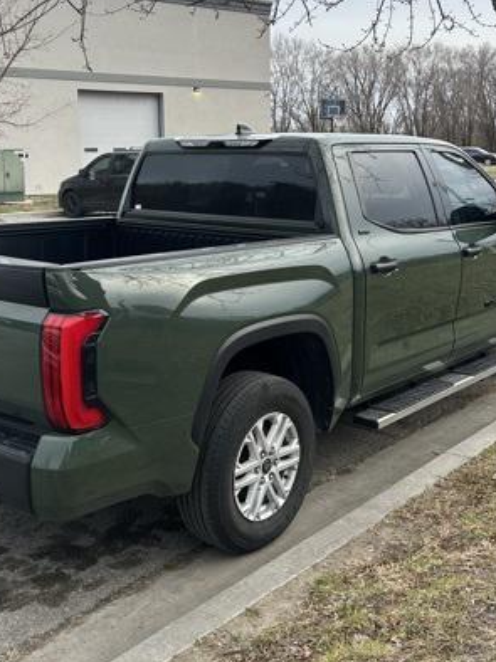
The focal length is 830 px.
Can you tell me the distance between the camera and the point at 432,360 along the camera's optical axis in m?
4.86

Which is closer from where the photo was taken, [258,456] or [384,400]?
[258,456]

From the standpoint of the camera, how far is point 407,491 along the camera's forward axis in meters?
4.33

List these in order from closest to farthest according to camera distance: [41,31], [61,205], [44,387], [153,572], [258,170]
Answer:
[44,387] → [153,572] → [258,170] → [61,205] → [41,31]

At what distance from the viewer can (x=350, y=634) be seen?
9.70 ft

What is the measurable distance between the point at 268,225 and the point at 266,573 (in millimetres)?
1856

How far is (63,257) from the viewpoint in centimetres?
505

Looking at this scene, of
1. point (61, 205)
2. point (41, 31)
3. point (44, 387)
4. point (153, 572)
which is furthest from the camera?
point (41, 31)

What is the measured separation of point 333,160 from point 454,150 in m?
1.53

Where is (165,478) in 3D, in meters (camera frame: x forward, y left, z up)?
(3.28, 0.32, -0.57)

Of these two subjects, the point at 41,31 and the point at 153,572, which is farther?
the point at 41,31

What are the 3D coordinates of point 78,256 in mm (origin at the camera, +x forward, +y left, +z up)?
(5175, 1069, 471)

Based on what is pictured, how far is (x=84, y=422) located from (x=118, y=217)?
259 centimetres

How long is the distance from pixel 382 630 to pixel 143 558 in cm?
126

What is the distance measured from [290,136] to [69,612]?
2570mm

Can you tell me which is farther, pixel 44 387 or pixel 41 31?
pixel 41 31

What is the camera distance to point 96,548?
3.89 metres

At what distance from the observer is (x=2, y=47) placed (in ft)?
87.6

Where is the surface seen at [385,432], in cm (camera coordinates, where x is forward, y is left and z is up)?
(539, -87, -64)

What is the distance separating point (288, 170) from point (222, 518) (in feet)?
6.23

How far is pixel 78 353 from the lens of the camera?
285 centimetres

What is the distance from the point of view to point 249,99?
34254 millimetres

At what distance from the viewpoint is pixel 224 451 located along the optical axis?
3.47 metres
